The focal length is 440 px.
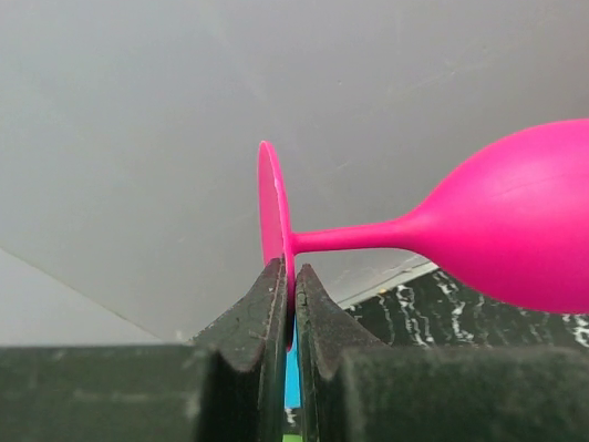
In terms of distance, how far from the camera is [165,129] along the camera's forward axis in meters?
0.482

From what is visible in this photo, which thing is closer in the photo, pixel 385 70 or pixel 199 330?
pixel 385 70

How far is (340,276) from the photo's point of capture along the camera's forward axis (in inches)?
27.51

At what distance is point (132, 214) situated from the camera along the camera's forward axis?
0.554 metres

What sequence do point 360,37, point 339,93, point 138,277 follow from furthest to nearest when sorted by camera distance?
point 138,277
point 339,93
point 360,37

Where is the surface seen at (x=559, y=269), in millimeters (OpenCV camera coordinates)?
(90, 17, 145)

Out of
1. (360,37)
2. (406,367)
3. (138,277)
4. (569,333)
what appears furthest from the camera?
(138,277)

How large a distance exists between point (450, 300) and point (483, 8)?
1.269 feet

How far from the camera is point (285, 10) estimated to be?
16.44 inches

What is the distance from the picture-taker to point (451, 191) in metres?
0.160

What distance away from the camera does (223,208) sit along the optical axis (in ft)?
1.881

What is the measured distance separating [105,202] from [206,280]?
200 mm

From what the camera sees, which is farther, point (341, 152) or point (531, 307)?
point (341, 152)

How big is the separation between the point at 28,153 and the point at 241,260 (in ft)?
1.006

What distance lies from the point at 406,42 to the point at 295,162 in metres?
0.187

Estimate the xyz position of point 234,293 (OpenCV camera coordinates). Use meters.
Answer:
(-0.096, 0.115, 0.696)

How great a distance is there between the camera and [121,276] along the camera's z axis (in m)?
0.627

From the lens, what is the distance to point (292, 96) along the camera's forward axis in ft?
1.578

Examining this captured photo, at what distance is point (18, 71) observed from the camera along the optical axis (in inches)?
16.16

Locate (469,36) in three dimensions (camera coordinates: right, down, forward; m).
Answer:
(0.190, -0.200, 0.462)

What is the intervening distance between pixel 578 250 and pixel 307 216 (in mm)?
470

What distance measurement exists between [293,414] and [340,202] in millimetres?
320

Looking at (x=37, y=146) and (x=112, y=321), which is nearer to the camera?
(x=37, y=146)
